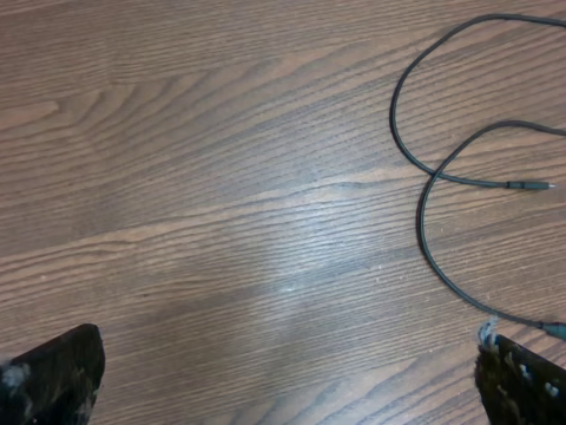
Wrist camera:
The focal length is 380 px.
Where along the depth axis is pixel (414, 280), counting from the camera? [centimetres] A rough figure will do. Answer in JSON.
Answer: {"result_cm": 32}
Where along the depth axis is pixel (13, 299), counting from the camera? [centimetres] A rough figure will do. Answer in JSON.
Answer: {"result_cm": 31}
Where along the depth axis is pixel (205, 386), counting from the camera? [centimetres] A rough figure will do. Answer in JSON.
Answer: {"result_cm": 30}
